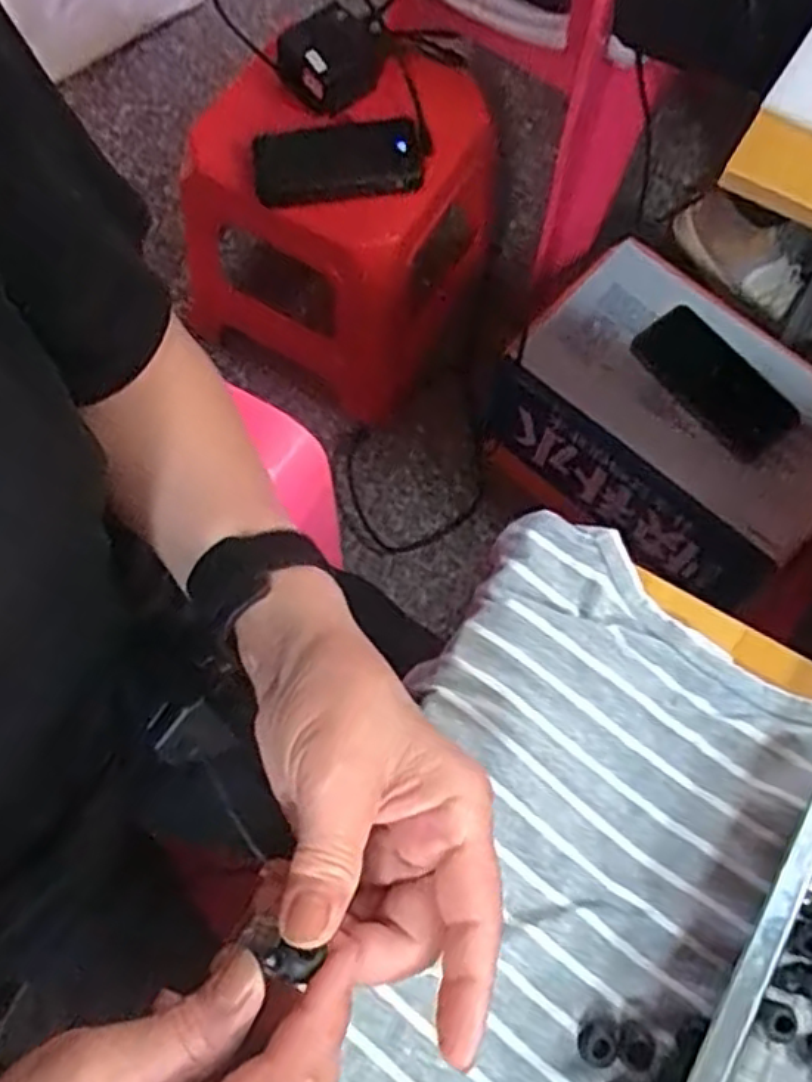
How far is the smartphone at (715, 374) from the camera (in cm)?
85.0
